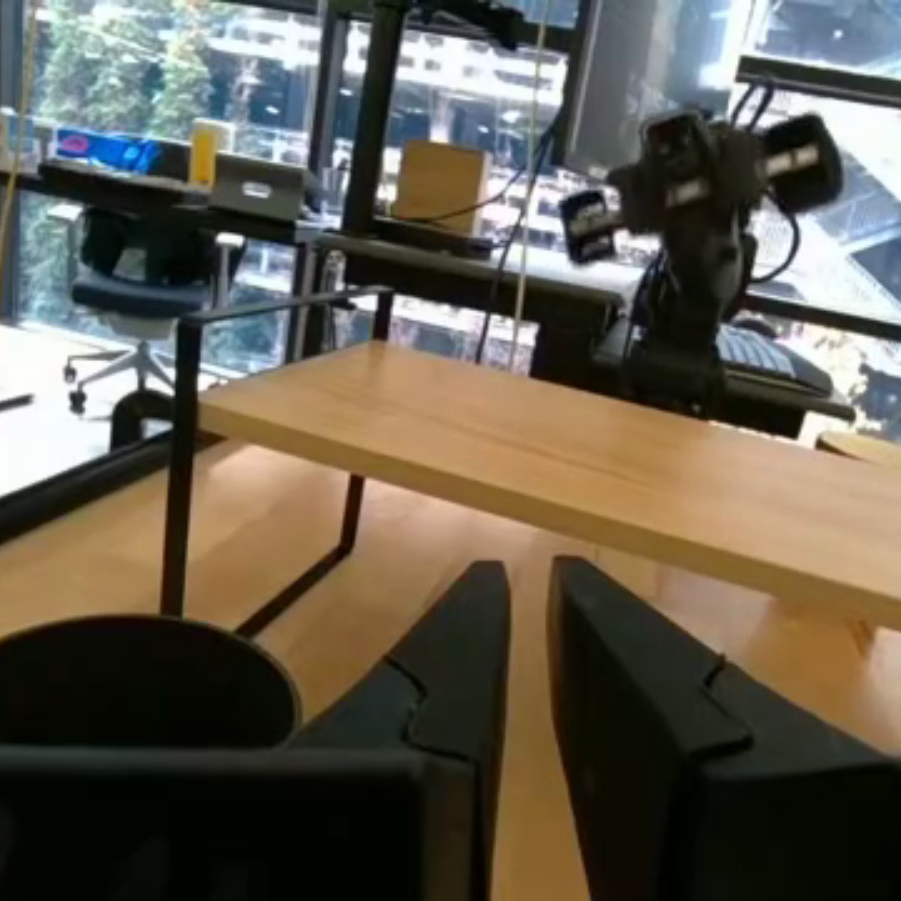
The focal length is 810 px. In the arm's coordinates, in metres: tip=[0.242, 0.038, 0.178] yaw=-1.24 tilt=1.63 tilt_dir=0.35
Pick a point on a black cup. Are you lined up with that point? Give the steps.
Black cup: pixel (106, 679)
Going straight down, the gripper lands: below the picture
Offset right in the picture ≈ -0.084 m
Offset up in the picture ≈ 0.078 m
Picture right, in the arm's axes = (cos(yaw), sin(yaw)) = (cos(-1.24), sin(-1.24)) = (0.325, -0.946)
Picture up, in the arm's axes = (-sin(yaw), cos(yaw)) = (0.946, 0.325)
Move = offset right × picture right + offset up × picture up = -0.084 × (0.325, -0.946) + 0.078 × (0.946, 0.325) = (0.046, 0.105) m
Goal = tip + move = (0.242, 0.038) + (0.046, 0.105) = (0.288, 0.143) m
Distance to move = √(0.046² + 0.105²) = 0.115 m
Lined up (within 0.02 m)? 0.115 ≥ 0.02, so no
